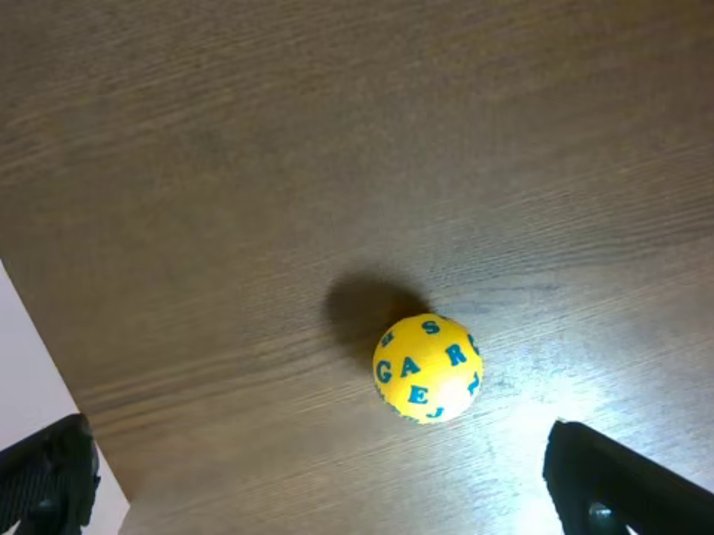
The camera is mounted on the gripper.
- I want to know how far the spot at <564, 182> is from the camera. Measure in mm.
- ~330 mm
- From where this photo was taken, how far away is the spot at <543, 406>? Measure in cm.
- ~35.5 cm
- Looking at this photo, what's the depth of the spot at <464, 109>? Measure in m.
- ~0.311 m
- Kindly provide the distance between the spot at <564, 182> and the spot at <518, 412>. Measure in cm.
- ~16.4 cm
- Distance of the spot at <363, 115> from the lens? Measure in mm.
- ~301 mm
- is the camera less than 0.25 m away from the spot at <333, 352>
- no
